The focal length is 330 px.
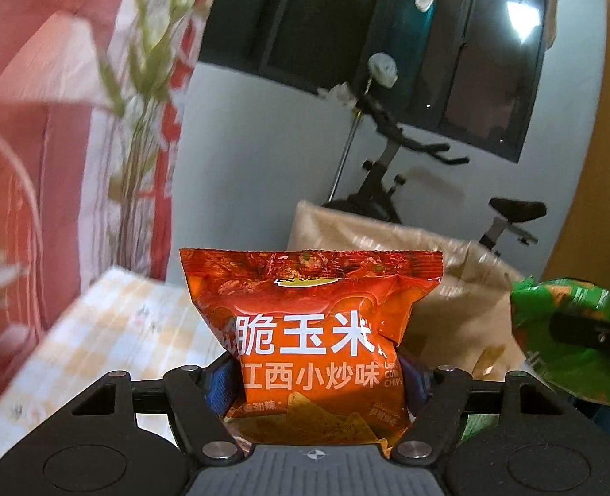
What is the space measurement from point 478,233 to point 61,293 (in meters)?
1.54

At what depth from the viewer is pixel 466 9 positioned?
1340mm

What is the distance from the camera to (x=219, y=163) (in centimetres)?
123.8

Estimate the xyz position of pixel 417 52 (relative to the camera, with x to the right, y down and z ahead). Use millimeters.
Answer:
(650, -1179, 1648)

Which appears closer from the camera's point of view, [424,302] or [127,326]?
[424,302]

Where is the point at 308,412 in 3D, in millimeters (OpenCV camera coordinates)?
(1, 57, 106)

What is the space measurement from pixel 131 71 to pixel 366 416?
0.61 meters

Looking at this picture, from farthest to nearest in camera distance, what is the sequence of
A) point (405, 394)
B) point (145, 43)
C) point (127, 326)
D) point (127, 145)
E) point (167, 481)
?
point (127, 145) > point (145, 43) > point (127, 326) > point (405, 394) > point (167, 481)

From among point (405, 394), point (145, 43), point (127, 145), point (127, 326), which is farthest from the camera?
point (127, 145)

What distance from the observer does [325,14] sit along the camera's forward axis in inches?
57.56

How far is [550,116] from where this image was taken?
109.5 cm

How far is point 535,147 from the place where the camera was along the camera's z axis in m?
1.17

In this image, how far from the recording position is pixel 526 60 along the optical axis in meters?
1.19

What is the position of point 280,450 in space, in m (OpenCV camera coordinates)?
(-0.005, 0.040, 0.057)

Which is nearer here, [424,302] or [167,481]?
[167,481]

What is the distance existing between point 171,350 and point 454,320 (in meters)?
0.35

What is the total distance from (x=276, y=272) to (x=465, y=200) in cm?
151.5

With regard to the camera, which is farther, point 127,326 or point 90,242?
point 90,242

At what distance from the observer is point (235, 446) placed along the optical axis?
5.8cm

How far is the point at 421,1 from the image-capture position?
0.67 m

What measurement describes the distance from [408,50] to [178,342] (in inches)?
78.45

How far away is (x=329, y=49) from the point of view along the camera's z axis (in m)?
1.58

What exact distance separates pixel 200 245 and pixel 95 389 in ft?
4.26
